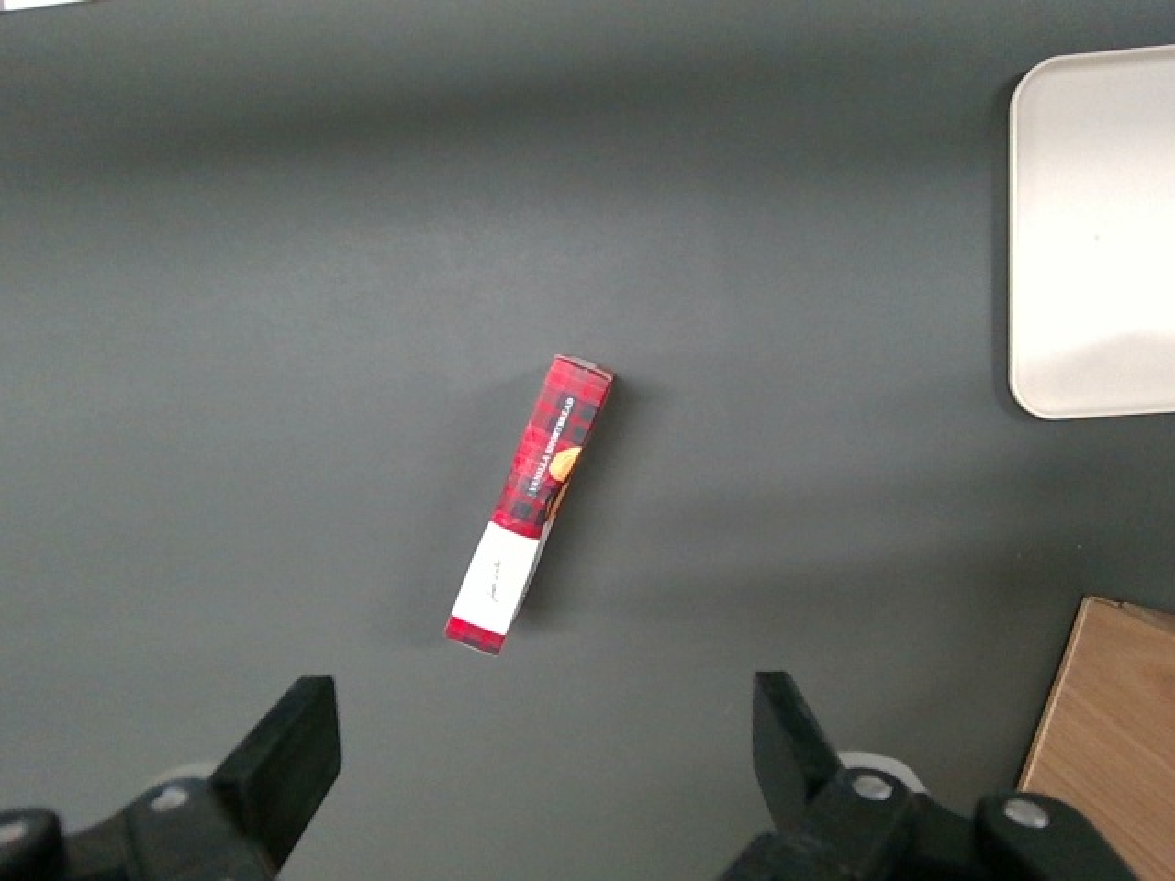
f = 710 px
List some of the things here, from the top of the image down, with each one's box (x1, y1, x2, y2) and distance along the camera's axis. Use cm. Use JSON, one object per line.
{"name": "white tray", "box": [1010, 46, 1175, 418], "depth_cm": 51.6}
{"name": "red and white box", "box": [446, 356, 615, 655], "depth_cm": 47.3}
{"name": "brown wooden box", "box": [1021, 597, 1175, 879], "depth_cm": 50.6}

